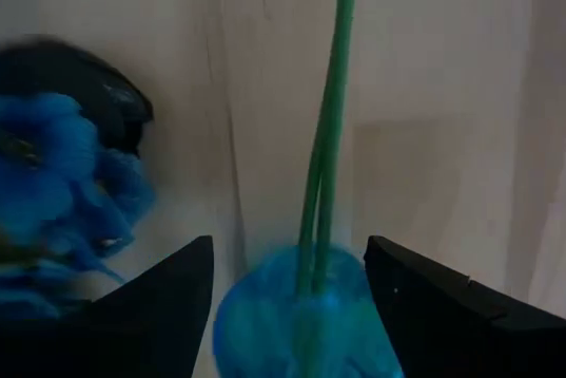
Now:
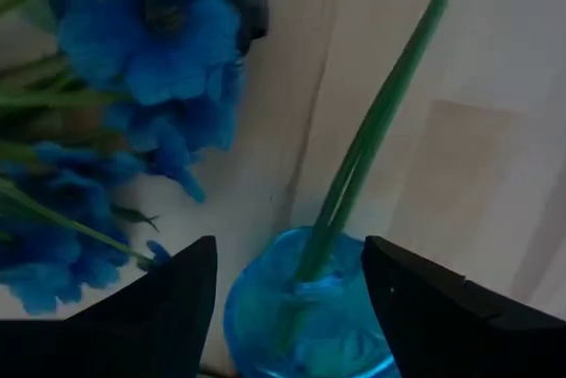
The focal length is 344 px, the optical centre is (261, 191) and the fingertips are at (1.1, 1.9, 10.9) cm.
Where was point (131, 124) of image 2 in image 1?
[40, 235]
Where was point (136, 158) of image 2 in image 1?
[56, 262]
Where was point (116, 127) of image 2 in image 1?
[22, 244]
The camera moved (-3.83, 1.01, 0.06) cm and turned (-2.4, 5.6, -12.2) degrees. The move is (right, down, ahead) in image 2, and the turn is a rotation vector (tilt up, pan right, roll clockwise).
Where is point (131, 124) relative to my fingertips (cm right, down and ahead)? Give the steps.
Same point in image 1: (40, 235)
Lens distortion: small
Without the rotation = (40, 235) rotated by (2.4, -5.6, 12.2) degrees = (-13, 168)
Parallax in x = -13 - 131 = -144 px
Pixels from centre = -13 - 261 = -274 px
Depth = (focal length · move right - pixels from centre · move ahead) / parallax = (344 · (-3.83) - (-274) · 0.06) / (-144) = (-1317.52 - (-16.44)) / (-144) = -1301.08 / (-144) = 9.0 cm
Right of the camera = (x - centre x) · depth / focal length = (131 - 261) · 9.0 / 344 = -3.4 cm
Down from the camera = (y - centre y) · depth / focal length = (124 - 191) · 9.0 / 344 = -1.8 cm
From the fingertips = (right, down, depth) - fingertips = (-3.4, -1.8, 9.0) - (1.1, 1.9, 10.9) = (-4.5, -3.7, -1.9) cm
Between the fingers? no
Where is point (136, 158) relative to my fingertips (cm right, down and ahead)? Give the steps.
Same point in image 1: (56, 262)
Lens distortion: small
Without the rotation = (56, 262) rotated by (2.4, -5.6, 12.2) degrees = (-1, 200)
Parallax in x = -1 - 136 = -137 px
Pixels from centre = -1 - 261 = -262 px
Depth = (focal length · move right - pixels from centre · move ahead) / parallax = (344 · (-3.83) - (-262) · 0.06) / (-137) = (-1317.52 - (-15.72)) / (-137) = -1301.8 / (-137) = 9.5 cm
Right of the camera = (x - centre x) · depth / focal length = (136 - 261) · 9.5 / 344 = -3.5 cm
Down from the camera = (y - centre y) · depth / focal length = (158 - 191) · 9.5 / 344 = -0.9 cm
From the fingertips = (right, down, depth) - fingertips = (-3.5, -0.9, 9.5) - (1.1, 1.9, 10.9) = (-4.6, -2.8, -1.4) cm
Between the fingers? no
